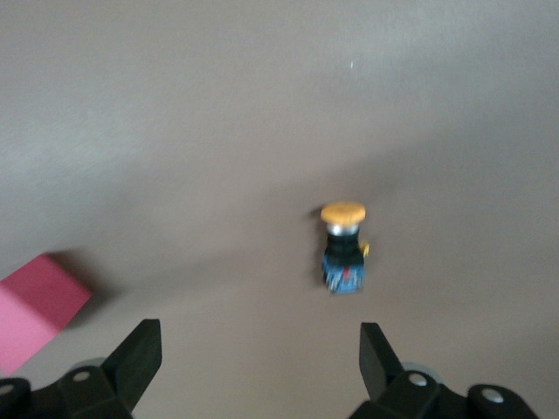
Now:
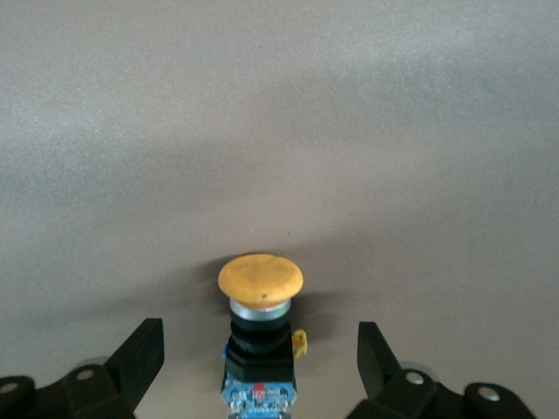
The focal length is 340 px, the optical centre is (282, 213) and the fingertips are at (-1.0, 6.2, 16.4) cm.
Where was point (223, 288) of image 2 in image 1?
[323, 219]
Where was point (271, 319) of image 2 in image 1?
[349, 234]
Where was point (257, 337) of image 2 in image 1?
[343, 243]
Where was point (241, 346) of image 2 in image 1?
[335, 249]
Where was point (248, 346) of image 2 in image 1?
[338, 249]
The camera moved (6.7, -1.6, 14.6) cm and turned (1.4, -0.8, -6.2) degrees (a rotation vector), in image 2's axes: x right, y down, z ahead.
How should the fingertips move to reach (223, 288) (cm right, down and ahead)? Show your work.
Match in image 1: (323, 219)
Lens distortion: small
Corrected for the turn = (323, 219) rotated by (-1.4, 0.8, 6.2) degrees = (327, 232)
Parallax in x = 327 - 223 = 104 px
Pixels from centre = 327 - 282 = 45 px
Depth = (focal length × move right - pixels from centre × move ahead) / parallax = (340 × 6.7 - 45 × 14.6) / 104 = (2278 - 657) / 104 = 1621 / 104 = 15.6 cm
Right of the camera = (x - centre x) × depth / focal length = (223 - 282) × 15.6 / 340 = -2.7 cm
Down from the camera = (y - centre y) × depth / focal length = (288 - 213) × 15.6 / 340 = 3.4 cm
From the fingertips = (right, down, depth) - fingertips = (-2.7, 3.4, 15.6) - (-1.0, 6.2, 16.4) = (-1.7, -2.8, -0.8) cm
Would the fingertips close on that exact spot? no
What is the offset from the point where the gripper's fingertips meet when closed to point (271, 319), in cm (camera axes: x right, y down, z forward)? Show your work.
Match in image 1: (349, 234)
Lens distortion: small
Corrected for the turn = (349, 234) rotated by (-1.4, 0.8, 6.2) degrees = (351, 250)
Parallax in x = 351 - 271 = 80 px
Pixels from centre = 351 - 282 = 69 px
Depth = (focal length × move right - pixels from centre × move ahead) / parallax = (340 × 6.7 - 69 × 14.6) / 80 = (2278 - 1007.4) / 80 = 1270.6 / 80 = 15.9 cm
Right of the camera = (x - centre x) × depth / focal length = (271 - 282) × 15.9 / 340 = -0.5 cm
Down from the camera = (y - centre y) × depth / focal length = (319 - 213) × 15.9 / 340 = 5.0 cm
From the fingertips = (right, down, depth) - fingertips = (-0.5, 5.0, 15.9) - (-1.0, 6.2, 16.4) = (0.5, -1.2, -0.5) cm
Would the fingertips close on that exact spot? maybe
